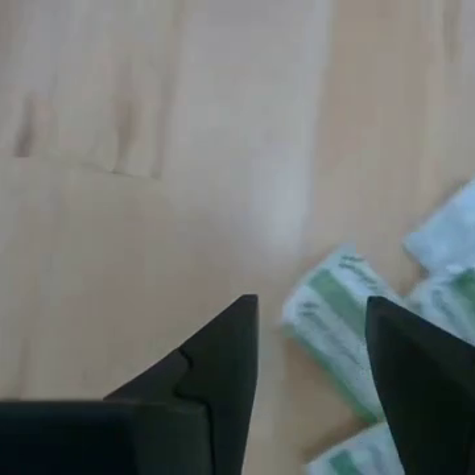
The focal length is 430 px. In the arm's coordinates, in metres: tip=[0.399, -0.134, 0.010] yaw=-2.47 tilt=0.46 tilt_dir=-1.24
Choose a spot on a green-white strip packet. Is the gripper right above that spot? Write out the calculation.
Green-white strip packet: pixel (326, 302)
Going straight down, the gripper lands at: (287, 301)
Gap right in the picture ≈ 0.013 m
Gap up in the picture ≈ 0.000 m
Picture right, in the arm's axes = (cos(yaw), sin(yaw)) = (cos(-2.47), sin(-2.47)) = (-0.783, -0.622)
Picture up, in the arm's axes = (-sin(yaw), cos(yaw)) = (0.622, -0.783)
Move = gap right × picture right + gap up × picture up = 0.013 × (-0.783, -0.622) + 0.000 × (0.622, -0.783) = (-0.010, -0.008) m
New position = tip + move = (0.399, -0.134) + (-0.010, -0.008) = (0.389, -0.142) m
Distance to move = √((-0.010)² + (-0.008)²) = 0.013 m
Lined up (within 0.02 m)? 0.013 < 0.02, so yes
